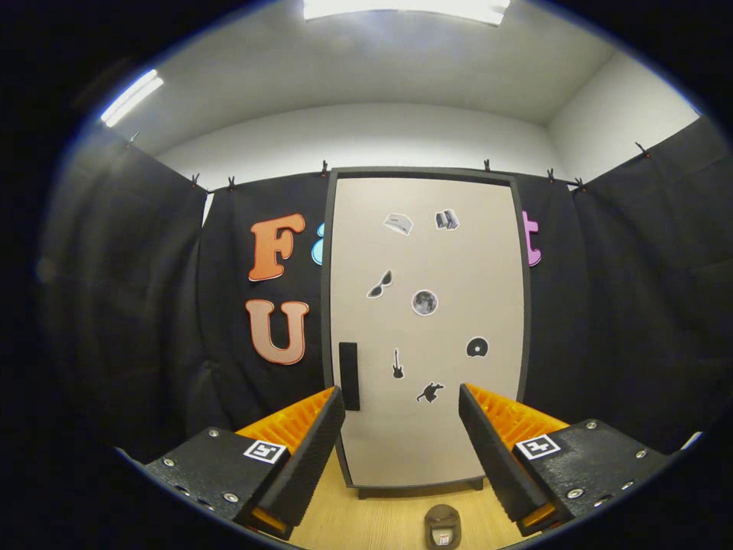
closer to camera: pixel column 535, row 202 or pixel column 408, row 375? pixel column 408, row 375
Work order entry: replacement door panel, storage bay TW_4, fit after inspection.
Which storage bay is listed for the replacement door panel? TW_4
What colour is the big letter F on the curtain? Orange
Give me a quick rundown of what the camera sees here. A pale door-like panel in a dark frame stands in front of black curtains, with several stickers on it and a black handle on its left side. Large colourful letters hang on the curtain behind it, and two gripper fingers reach in from the bottom. A small dark brown object sits on the light wood-look surface below.
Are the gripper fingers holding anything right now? No, they're empty.
